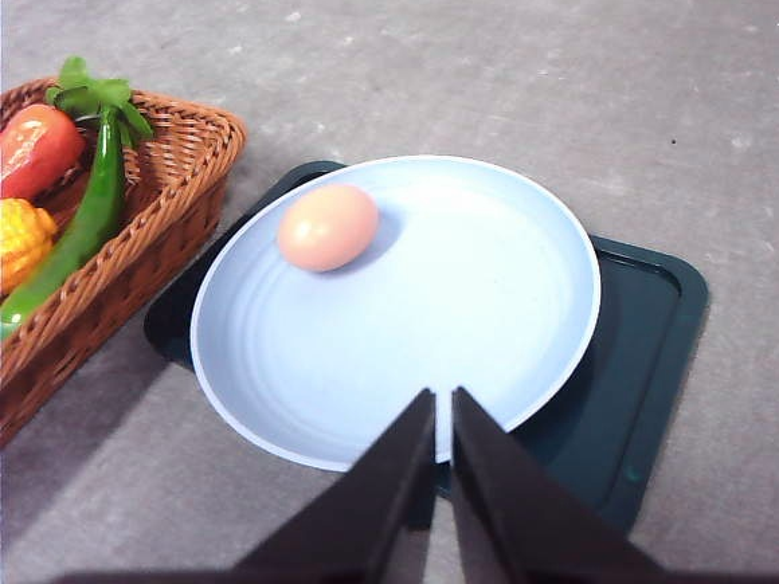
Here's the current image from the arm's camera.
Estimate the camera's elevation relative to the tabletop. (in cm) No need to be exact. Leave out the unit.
26

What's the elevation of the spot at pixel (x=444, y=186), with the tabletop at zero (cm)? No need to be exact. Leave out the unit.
2

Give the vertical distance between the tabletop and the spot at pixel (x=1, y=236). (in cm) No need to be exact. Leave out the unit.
5

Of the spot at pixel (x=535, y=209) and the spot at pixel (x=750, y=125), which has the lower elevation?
spot at pixel (x=750, y=125)

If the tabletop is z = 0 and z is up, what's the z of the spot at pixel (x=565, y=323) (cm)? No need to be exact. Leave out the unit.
2

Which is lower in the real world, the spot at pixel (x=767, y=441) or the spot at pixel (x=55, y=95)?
spot at pixel (x=767, y=441)

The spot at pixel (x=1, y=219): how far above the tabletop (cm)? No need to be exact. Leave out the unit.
5

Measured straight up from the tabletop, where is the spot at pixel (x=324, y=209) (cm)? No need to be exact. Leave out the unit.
5

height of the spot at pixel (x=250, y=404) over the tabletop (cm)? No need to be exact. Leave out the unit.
2

